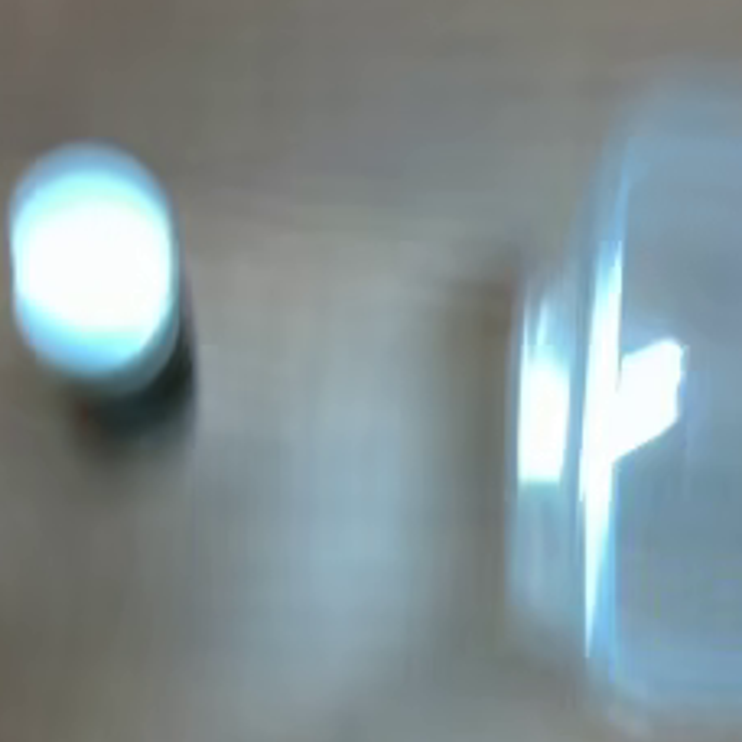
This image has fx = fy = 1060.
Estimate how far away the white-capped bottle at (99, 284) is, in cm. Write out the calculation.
True size ≈ 3.0 cm
Edge pixels: (10, 291), (182, 278)
Size in pixels = sqrt((182 - 10)^2 + (291 - 278)^2) = 172 px
Distance from the camera = focal length * true size / size in pixels = 1060 * 3.0 / 172 = 18.5 cm
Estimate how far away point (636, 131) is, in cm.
32.5
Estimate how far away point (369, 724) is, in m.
0.303
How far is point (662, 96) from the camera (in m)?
0.327
